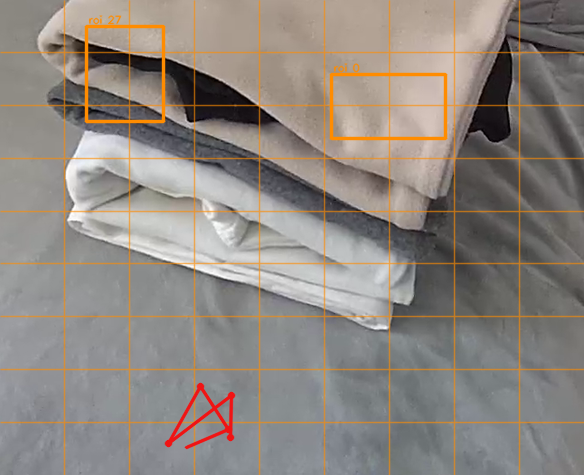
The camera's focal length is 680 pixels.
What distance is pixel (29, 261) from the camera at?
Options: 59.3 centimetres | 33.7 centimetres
33.7 centimetres
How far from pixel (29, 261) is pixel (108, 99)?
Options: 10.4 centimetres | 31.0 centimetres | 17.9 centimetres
10.4 centimetres
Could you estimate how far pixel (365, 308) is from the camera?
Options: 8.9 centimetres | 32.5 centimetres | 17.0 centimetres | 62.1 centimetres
32.5 centimetres
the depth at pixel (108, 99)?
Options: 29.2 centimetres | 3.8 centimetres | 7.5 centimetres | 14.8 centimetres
29.2 centimetres
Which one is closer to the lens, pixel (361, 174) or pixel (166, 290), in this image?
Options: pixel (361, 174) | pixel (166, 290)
pixel (361, 174)
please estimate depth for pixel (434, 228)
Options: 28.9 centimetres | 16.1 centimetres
28.9 centimetres
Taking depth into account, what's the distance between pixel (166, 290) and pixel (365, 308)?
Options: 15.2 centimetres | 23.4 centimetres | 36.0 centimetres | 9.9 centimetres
9.9 centimetres
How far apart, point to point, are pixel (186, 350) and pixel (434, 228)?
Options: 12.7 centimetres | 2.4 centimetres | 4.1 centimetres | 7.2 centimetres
12.7 centimetres
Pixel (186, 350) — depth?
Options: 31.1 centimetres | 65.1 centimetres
31.1 centimetres
